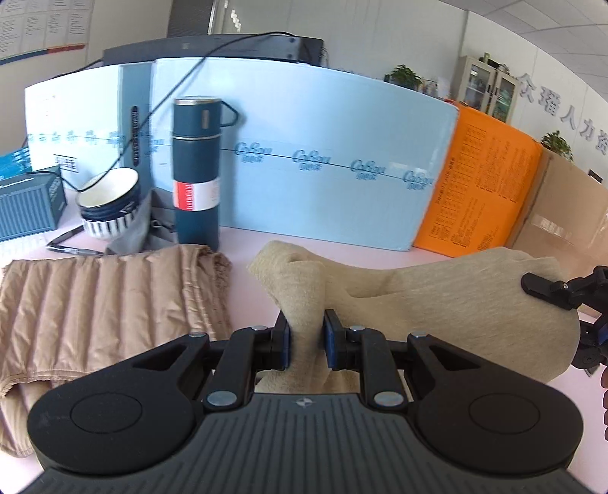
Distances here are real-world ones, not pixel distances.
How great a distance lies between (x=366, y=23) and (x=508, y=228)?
152.17 inches

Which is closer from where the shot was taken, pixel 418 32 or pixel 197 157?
pixel 197 157

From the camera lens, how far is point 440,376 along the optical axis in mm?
65

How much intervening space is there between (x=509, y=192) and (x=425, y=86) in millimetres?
3556

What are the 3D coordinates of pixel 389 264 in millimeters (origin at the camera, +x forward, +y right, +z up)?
(475, 144, -31)

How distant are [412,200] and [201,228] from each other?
13.23 inches

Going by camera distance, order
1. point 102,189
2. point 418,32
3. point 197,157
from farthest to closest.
point 418,32, point 102,189, point 197,157

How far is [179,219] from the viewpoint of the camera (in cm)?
36.7

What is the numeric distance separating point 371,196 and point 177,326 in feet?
1.128

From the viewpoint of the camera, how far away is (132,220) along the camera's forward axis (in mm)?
391

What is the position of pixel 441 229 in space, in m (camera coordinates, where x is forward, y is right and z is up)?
(0.508, 0.263, 0.033)

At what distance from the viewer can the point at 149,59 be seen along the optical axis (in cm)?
38.6

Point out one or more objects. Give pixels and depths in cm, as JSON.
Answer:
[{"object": "flask", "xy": [197, 173], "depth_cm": 33.3}, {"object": "folded garment", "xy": [110, 304], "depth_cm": 24.9}, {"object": "stacked bowls", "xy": [108, 203], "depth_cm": 34.5}, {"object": "table", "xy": [243, 243], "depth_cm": 45.4}, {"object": "foam board", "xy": [323, 159], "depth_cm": 41.4}, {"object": "printed box", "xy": [475, 190], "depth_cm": 45.4}]

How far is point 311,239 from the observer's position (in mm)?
498

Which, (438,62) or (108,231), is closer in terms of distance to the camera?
(108,231)

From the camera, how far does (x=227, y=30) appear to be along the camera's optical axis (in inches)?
127.10

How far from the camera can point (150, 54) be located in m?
0.381

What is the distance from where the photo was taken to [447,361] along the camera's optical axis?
0.256 feet
